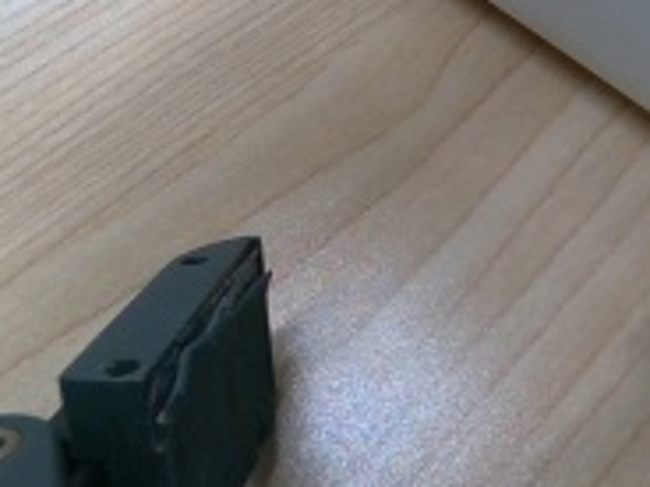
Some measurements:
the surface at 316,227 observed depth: 12 centimetres
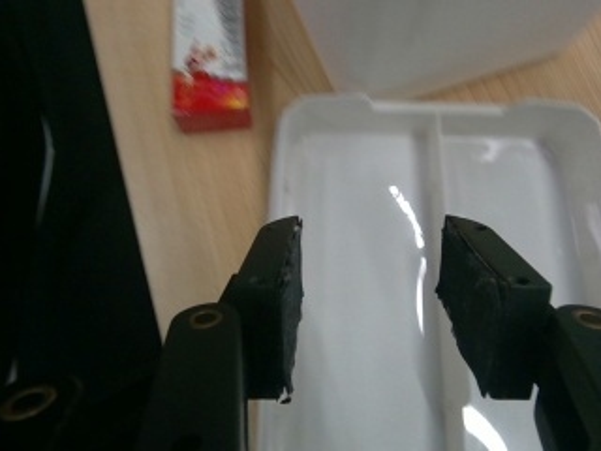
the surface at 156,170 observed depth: 24 centimetres
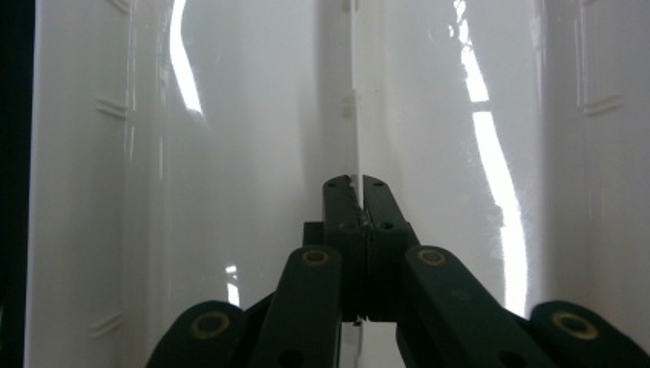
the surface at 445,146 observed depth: 19 centimetres
